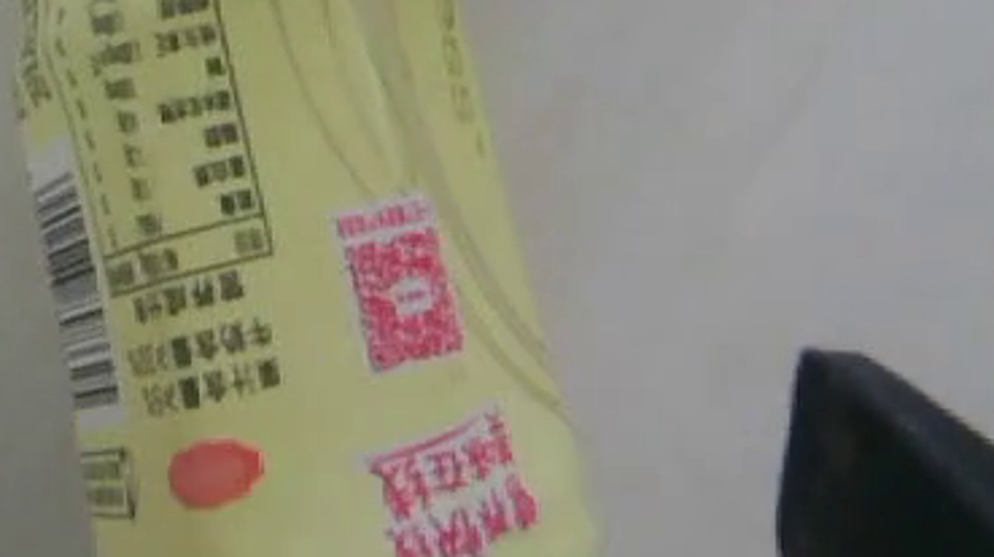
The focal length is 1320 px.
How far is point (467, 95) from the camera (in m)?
0.170
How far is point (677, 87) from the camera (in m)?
0.217
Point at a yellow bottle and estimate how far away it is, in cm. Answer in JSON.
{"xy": [251, 181], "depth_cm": 14.9}
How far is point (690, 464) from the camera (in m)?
0.207
